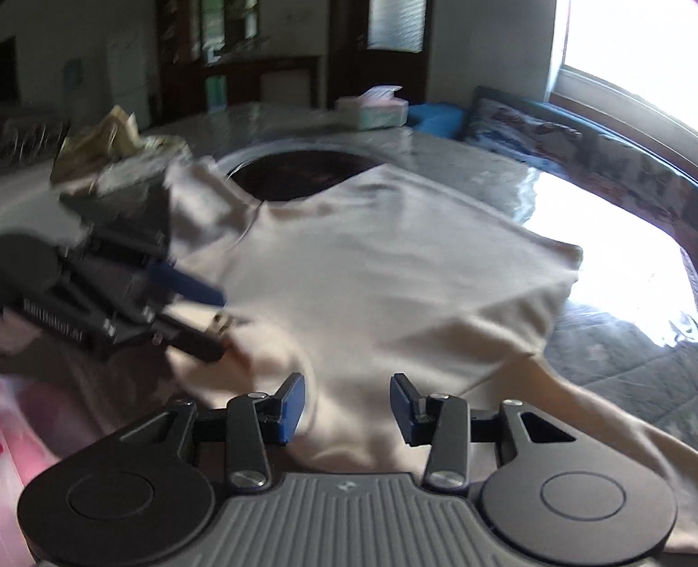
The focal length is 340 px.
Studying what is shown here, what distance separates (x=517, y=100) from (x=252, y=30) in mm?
2617

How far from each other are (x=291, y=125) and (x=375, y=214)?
0.44 m

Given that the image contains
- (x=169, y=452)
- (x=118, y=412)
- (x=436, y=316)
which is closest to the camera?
(x=169, y=452)

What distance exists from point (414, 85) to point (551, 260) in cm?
233.4

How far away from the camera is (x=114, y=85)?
2.84 m

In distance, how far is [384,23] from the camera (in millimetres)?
2143

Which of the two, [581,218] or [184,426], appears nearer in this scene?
[184,426]

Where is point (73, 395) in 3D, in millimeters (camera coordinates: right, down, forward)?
(-191, 75, 165)

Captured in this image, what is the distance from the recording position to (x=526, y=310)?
223 millimetres

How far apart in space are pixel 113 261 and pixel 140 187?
12.03 inches

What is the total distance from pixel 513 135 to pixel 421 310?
1731 mm

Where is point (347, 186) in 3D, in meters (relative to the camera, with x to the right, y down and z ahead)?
(-0.002, -0.115, 0.389)

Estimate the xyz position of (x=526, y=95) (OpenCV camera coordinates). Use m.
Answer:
(1.056, -1.136, 1.583)

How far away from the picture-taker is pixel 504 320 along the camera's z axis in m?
0.22

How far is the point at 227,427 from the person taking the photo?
0.246ft

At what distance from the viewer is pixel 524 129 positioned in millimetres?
1510

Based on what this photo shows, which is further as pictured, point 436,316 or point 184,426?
point 436,316

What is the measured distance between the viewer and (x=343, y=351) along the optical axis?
203mm

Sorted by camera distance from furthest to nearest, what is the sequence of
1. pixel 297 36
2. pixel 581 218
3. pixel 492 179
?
pixel 297 36 → pixel 492 179 → pixel 581 218

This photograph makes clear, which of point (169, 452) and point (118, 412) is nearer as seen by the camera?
point (169, 452)

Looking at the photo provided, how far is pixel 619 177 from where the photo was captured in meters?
1.27

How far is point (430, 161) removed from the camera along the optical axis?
0.51m

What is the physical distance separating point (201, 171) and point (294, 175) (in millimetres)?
133
